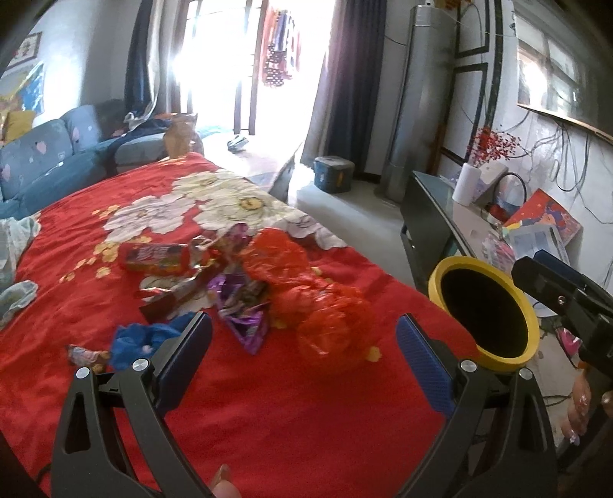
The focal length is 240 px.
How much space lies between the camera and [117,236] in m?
0.27

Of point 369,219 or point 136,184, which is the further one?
point 369,219

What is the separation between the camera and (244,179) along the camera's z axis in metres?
0.44

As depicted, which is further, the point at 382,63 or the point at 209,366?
the point at 382,63

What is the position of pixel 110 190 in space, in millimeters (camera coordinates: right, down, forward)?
(-451, -142, 394)

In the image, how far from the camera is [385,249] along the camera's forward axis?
1322 mm

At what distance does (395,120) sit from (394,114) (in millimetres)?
190

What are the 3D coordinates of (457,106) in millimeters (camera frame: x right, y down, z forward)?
(1194, -1136, 1289)

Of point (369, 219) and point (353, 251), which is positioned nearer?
point (353, 251)

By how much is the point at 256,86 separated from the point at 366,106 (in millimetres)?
1167

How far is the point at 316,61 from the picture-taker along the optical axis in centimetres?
201.5

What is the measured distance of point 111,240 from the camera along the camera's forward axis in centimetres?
25.8

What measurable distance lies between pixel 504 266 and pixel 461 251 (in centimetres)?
17.9

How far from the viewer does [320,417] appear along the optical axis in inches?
5.34

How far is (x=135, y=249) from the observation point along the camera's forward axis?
0.22 meters

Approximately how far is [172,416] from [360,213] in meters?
1.67

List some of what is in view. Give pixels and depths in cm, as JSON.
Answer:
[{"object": "red snack packet", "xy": [155, 257], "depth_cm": 21.8}, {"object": "dark brown wrapper", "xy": [172, 303], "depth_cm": 19.3}, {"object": "red flowered blanket", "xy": [268, 402], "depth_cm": 14.1}, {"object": "crumpled red plastic bag", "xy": [318, 307], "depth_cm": 17.0}, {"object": "blue scrap", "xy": [142, 337], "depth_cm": 14.9}]

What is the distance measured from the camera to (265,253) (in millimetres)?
216
